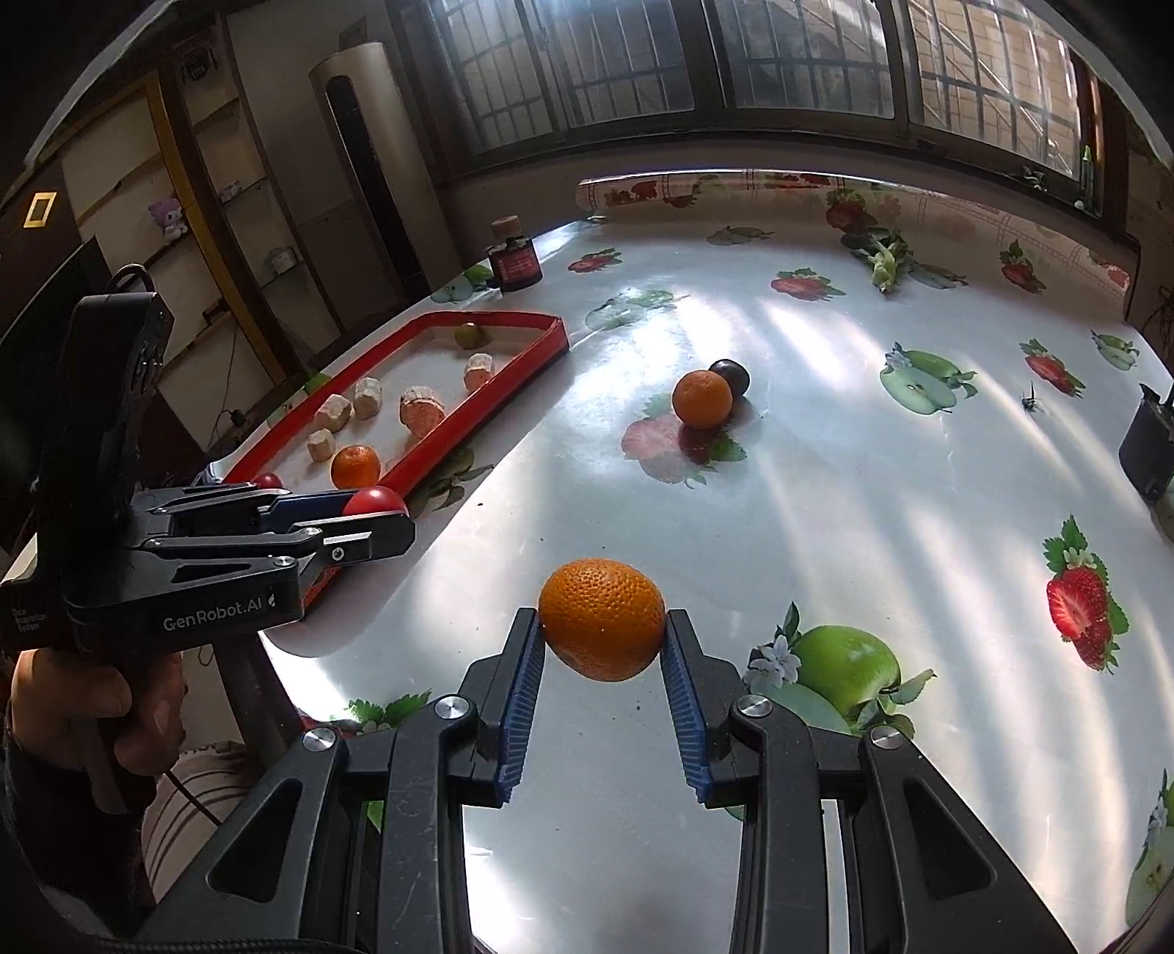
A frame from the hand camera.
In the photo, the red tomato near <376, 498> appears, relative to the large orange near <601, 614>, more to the left.
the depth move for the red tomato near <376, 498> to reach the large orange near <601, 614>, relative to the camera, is closer
